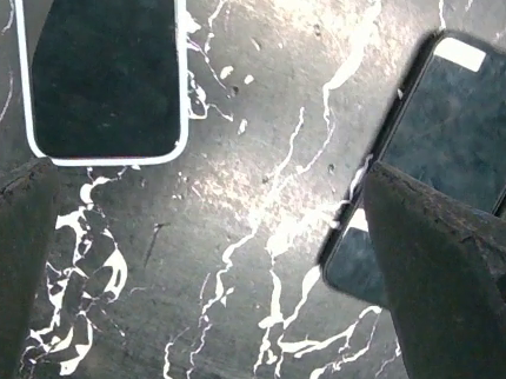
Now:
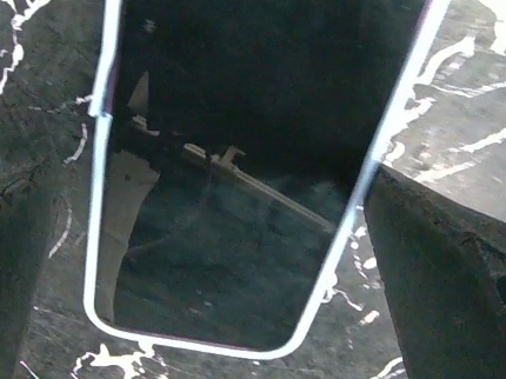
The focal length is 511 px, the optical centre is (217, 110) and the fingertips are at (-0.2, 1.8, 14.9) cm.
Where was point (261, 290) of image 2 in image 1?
[145, 94]
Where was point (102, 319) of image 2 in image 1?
[44, 152]
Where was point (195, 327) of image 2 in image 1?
[112, 143]
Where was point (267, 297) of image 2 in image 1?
[149, 101]
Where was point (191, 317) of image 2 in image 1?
[105, 132]
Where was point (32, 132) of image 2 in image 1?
out of view
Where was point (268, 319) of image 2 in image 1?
[158, 121]
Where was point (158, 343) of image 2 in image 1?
[93, 164]
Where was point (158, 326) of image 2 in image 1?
[85, 148]
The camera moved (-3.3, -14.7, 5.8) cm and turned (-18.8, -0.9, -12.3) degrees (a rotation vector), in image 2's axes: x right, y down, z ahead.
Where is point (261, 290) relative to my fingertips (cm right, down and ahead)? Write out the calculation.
Same point in image 1: (145, 94)
Lens distortion: small
Without the rotation = (145, 94) rotated by (18.8, 0.9, 12.3) degrees = (173, -96)
Shift in y = -96 - 290 = -386 px
Pixels from centre = -96 - 110 = -206 px
Depth = (focal length * move down - pixels from centre * move ahead) / shift = (511 * (-14.7) - (-206) * 5.8) / (-386) = (-7511.7 - (-1194.8)) / (-386) = -6316.9 / (-386) = 16.4 cm
Right of the camera = (x - centre x) * depth / focal length = (261 - 217) * 16.4 / 511 = 1.4 cm
Down from the camera = (y - centre y) * depth / focal length = (290 - 110) * 16.4 / 511 = 5.8 cm
Offset = (right, down, depth) - fingertips = (1.4, 5.8, 16.4) - (-0.2, 1.8, 14.9) = (1.6, 4.0, 1.5) cm
Would the fingertips close on that exact spot? no
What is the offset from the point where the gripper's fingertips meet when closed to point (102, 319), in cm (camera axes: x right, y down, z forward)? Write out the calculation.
Same point in image 1: (44, 152)
Lens distortion: small
Without the rotation = (44, 152) rotated by (18.8, 0.9, 12.3) degrees = (60, -56)
Shift in y = -56 - 319 = -375 px
Pixels from centre = -56 - 110 = -166 px
Depth = (focal length * move down - pixels from centre * move ahead) / shift = (511 * (-14.7) - (-166) * 5.8) / (-375) = (-7511.7 - (-962.8)) / (-375) = -6548.9 / (-375) = 17.5 cm
Right of the camera = (x - centre x) * depth / focal length = (102 - 217) * 17.5 / 511 = -3.9 cm
Down from the camera = (y - centre y) * depth / focal length = (319 - 110) * 17.5 / 511 = 7.2 cm
Offset = (right, down, depth) - fingertips = (-3.9, 7.2, 17.5) - (-0.2, 1.8, 14.9) = (-3.7, 5.4, 2.6) cm
Would the fingertips close on that exact spot? no
